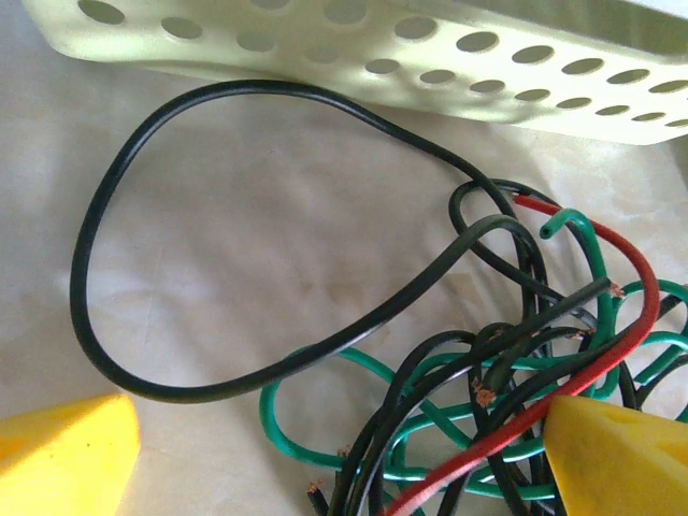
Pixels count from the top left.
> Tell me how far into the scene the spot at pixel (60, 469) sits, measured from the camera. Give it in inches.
Roughly 2.8 inches from the viewpoint.
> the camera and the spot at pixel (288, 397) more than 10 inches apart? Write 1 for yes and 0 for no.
0
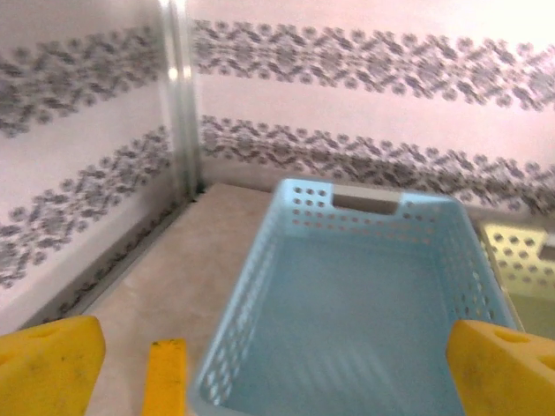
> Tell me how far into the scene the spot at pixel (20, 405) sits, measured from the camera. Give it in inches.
Roughly 2.6 inches from the viewpoint.
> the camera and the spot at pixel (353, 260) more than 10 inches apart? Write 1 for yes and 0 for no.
1
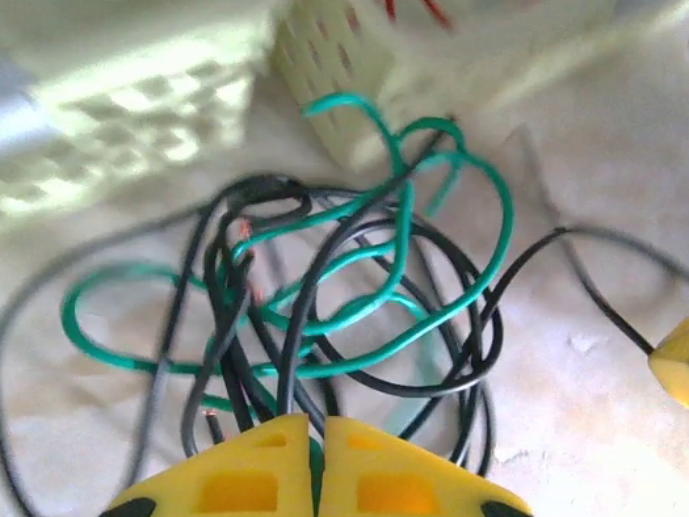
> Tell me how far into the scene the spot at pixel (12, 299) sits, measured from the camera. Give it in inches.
Roughly 6.4 inches from the viewpoint.
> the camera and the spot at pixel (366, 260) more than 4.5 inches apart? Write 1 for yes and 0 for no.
1
